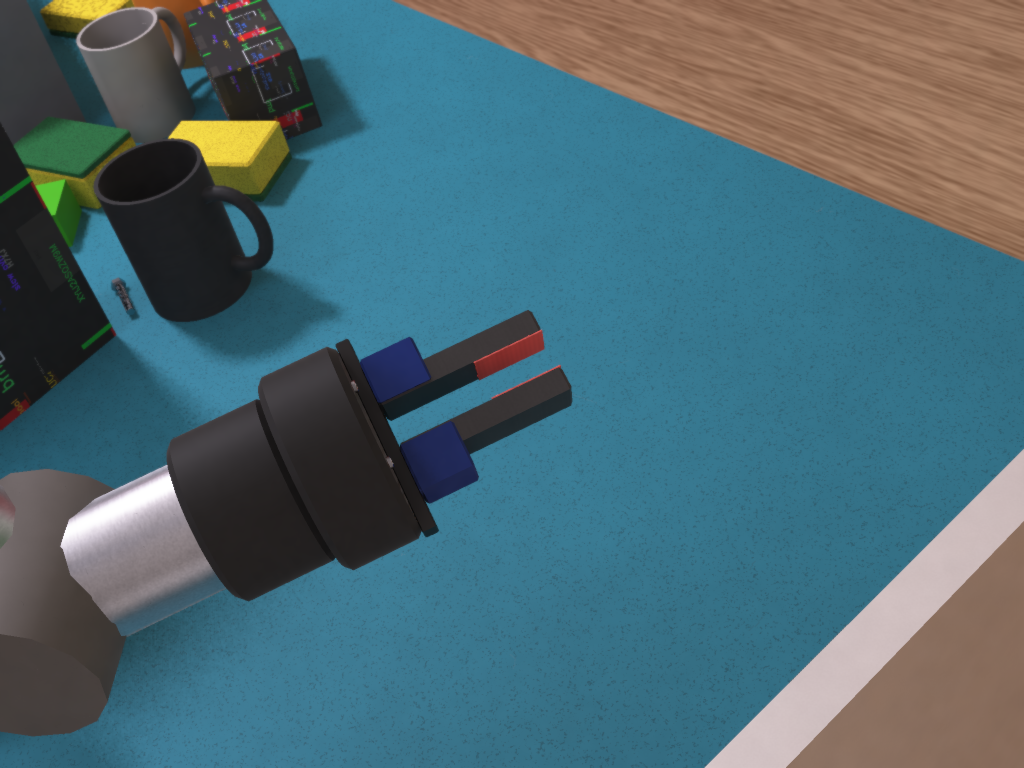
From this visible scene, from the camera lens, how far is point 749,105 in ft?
7.27

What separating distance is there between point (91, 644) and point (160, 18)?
72.7cm

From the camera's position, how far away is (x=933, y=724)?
1.704 feet

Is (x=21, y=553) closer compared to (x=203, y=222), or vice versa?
(x=21, y=553)

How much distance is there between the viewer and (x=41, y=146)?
3.298 feet

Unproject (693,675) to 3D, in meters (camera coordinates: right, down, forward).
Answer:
(0.085, 0.137, 0.599)

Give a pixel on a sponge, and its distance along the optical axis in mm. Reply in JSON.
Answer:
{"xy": [71, 154], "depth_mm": 987}

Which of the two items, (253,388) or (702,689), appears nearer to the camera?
(702,689)

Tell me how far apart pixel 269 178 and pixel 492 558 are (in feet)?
1.36

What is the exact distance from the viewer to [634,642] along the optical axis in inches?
24.35

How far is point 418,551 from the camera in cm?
68.5

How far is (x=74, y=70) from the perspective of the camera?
1168mm

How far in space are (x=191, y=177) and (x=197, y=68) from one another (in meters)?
0.36

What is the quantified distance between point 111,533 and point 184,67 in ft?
2.45

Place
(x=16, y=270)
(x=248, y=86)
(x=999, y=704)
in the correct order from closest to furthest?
(x=999, y=704) < (x=16, y=270) < (x=248, y=86)

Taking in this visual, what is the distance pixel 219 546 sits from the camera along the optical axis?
0.47 metres

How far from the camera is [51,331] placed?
828 mm

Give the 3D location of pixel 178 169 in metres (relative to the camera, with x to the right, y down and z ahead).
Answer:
(-0.226, -0.145, 0.862)
